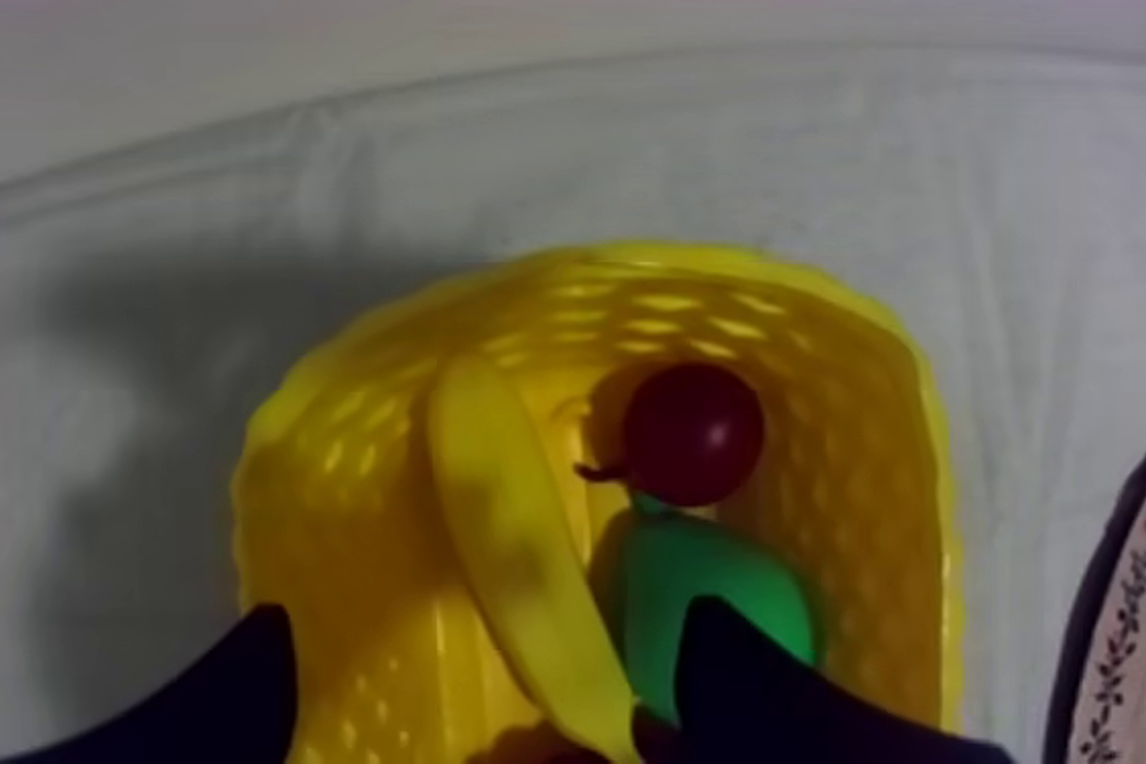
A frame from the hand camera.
The span of the small red fruit at (x=693, y=431) from edge to edge is 2.0 in.
The yellow basket at (x=336, y=529) lies at a distance from the green pear at (x=710, y=559) of about 4.9 in.
